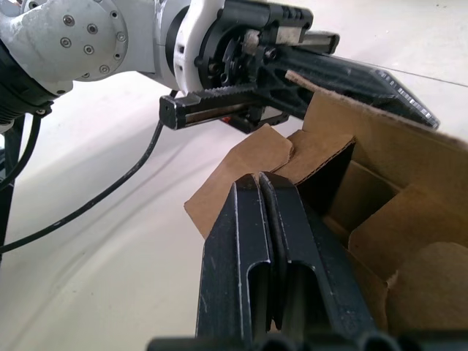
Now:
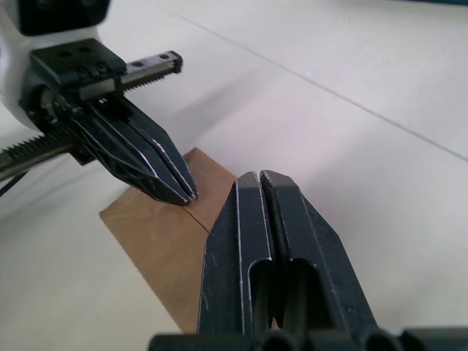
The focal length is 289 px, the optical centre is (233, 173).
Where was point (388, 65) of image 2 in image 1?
out of view
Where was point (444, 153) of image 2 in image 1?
out of view
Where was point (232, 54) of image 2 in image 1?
hidden
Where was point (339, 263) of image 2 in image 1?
on the gripper
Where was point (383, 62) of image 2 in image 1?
out of view
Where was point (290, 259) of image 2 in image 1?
on the gripper
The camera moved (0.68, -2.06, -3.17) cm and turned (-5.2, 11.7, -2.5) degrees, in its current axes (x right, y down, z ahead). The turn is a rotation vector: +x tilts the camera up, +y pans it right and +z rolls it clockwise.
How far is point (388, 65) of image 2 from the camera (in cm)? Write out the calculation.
Same point in image 1: out of view, so can't triangulate
Depth by eye ≈ 31.6 cm
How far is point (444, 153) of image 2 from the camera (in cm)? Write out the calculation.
Same point in image 1: out of view, so can't triangulate
Depth by eye ≈ 22.4 cm
